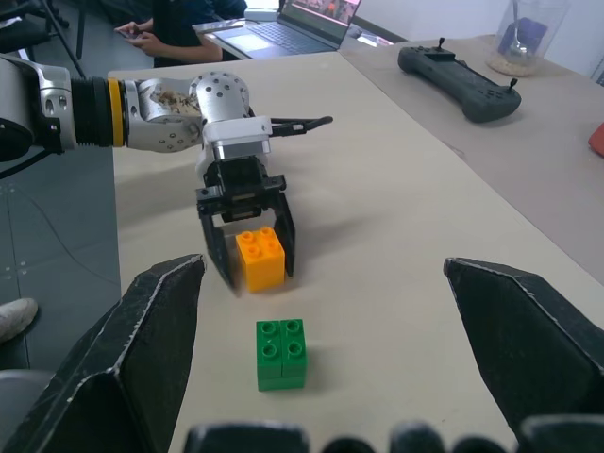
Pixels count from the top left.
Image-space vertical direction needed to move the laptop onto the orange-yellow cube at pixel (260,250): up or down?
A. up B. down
B
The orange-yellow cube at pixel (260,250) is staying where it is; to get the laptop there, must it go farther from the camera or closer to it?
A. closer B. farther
A
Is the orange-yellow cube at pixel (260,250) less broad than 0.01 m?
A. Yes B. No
B
